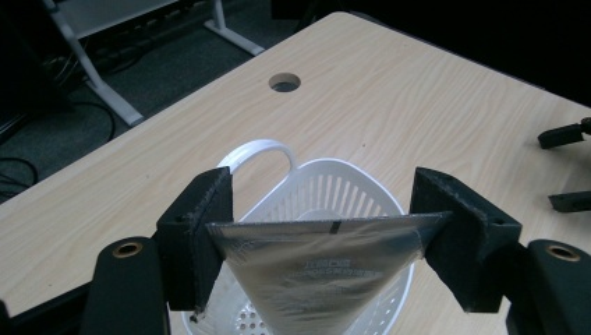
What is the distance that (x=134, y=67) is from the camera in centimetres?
160.8

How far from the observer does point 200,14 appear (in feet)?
6.402

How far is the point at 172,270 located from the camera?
70 millimetres

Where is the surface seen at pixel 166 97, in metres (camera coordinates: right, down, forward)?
(-0.619, -0.339, 1.461)

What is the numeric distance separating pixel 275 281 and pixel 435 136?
37.8 cm

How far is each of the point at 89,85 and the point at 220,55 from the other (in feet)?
2.211

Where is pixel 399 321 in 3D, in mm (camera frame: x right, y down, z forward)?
(92, 135, 262)

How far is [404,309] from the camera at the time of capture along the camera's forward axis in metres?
0.269

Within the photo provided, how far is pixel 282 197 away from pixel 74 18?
1.484m

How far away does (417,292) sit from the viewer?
27.8cm

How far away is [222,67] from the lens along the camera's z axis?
160.8 centimetres

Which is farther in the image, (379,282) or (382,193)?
(382,193)

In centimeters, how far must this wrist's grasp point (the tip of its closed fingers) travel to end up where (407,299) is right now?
21.8

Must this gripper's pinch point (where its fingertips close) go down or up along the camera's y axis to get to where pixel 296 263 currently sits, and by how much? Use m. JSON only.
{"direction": "down", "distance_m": 0.017}

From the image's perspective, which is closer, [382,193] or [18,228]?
[382,193]

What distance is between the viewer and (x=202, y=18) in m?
1.919

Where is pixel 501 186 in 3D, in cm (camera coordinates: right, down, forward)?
(24.2, 2.3, 35.0)

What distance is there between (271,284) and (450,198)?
0.054 meters

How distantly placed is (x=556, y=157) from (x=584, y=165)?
30mm

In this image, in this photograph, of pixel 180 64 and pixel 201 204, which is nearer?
pixel 201 204

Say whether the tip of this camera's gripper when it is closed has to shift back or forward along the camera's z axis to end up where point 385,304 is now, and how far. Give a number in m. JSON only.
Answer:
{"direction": "forward", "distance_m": 0.088}

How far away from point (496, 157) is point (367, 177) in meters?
0.247

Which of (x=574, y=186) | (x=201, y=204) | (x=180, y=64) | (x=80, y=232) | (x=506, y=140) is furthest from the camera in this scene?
(x=180, y=64)

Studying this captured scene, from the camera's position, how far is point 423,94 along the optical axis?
1.478 feet

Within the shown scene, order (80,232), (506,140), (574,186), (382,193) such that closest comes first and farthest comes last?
1. (382,193)
2. (80,232)
3. (574,186)
4. (506,140)

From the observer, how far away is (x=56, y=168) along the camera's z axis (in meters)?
1.219

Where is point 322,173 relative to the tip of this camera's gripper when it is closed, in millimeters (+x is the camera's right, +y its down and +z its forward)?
(13, -1, 140)
